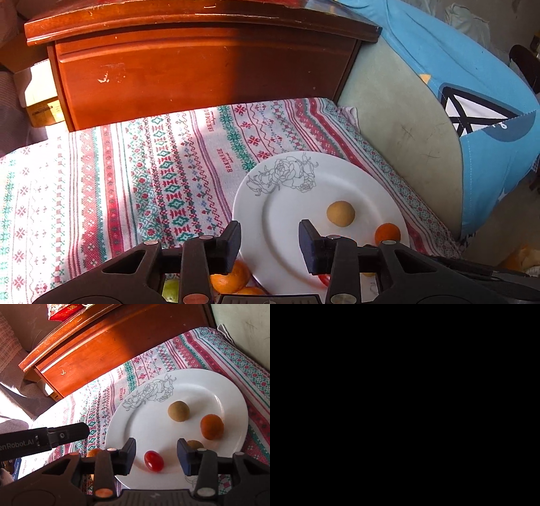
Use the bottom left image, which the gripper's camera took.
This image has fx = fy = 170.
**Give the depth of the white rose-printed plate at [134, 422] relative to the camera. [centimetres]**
Roughly 27.0 centimetres from the viewpoint.

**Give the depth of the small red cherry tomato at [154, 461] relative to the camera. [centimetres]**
Roughly 19.1 centimetres from the viewpoint.

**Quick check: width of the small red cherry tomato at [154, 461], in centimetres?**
2.8 centimetres or so.

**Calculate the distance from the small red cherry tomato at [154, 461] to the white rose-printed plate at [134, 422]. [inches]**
Looks like 3.6 inches.

